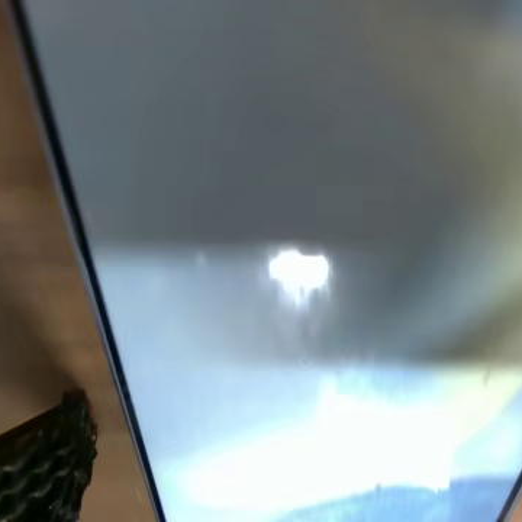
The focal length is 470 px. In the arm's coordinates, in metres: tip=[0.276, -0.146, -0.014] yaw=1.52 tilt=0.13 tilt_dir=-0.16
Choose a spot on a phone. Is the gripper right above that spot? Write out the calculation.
Phone: at (369, 176)
Spot straight below the gripper: (312, 428)
Offset right in the picture ≈ 0.008 m
Offset up in the picture ≈ 0.055 m
Picture right, in the arm's axes = (cos(yaw), sin(yaw)) = (cos(1.52), sin(1.52)) = (0.051, 0.999)
Picture up, in the arm's axes = (-sin(yaw), cos(yaw)) = (-0.999, 0.051)
Move = offset right * picture right + offset up * picture up = 0.008 * (0.051, 0.999) + 0.055 * (-0.999, 0.051) = (-0.055, 0.011) m
Goal = tip + move = (0.276, -0.146) + (-0.055, 0.011) = (0.221, -0.135) m
Length of the move = sqrt((-0.055)^2 + 0.011^2) = 0.056 m
Lined up (within 0.02 m)? 0.056 >= 0.02, so no
